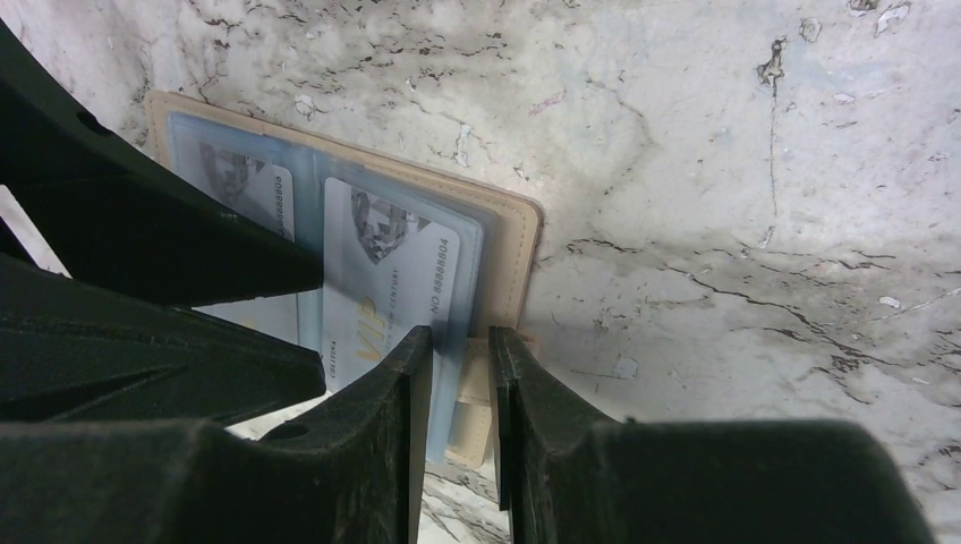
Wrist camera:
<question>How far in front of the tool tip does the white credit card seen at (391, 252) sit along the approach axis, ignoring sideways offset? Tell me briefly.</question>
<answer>Close to 0.026 meters.</answer>
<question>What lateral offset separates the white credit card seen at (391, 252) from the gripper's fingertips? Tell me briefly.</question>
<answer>About 0.023 meters left, I think.</answer>
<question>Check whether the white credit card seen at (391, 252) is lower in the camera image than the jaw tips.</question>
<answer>No.</answer>
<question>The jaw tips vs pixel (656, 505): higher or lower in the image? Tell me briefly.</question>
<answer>The jaw tips are higher in the image.</answer>
